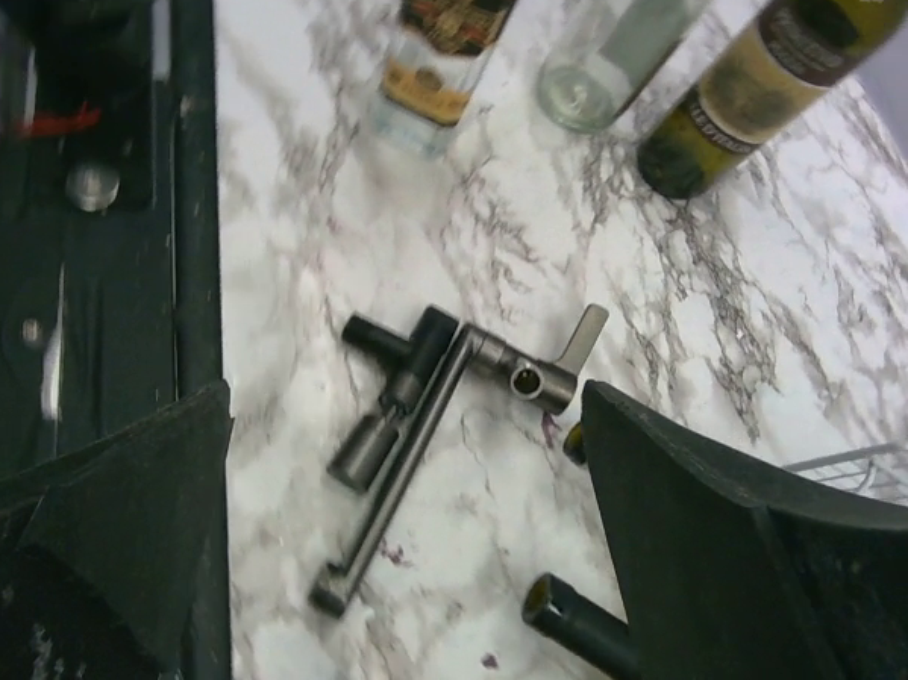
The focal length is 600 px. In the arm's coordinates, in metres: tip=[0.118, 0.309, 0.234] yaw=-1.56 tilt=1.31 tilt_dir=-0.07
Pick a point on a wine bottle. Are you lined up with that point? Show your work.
Wine bottle: pixel (842, 6)
Spot straight below the gripper: (313, 510)
Error right in the picture ≈ 0.276 m
Error up in the picture ≈ 0.272 m
Picture right, in the arm's axes = (cos(yaw), sin(yaw)) = (cos(-1.56), sin(-1.56)) = (0.011, -1.000)
Picture up, in the arm's axes = (-sin(yaw), cos(yaw)) = (1.000, 0.011)
Move = error right × picture right + error up × picture up = 0.276 × (0.011, -1.000) + 0.272 × (1.000, 0.011) = (0.275, -0.273) m
Goal = tip + move = (0.118, 0.309) + (0.275, -0.273) = (0.393, 0.036) m
Distance to move = √(0.275² + (-0.273)²) = 0.387 m
Lined up (within 0.02 m)? 0.387 ≥ 0.02, so no
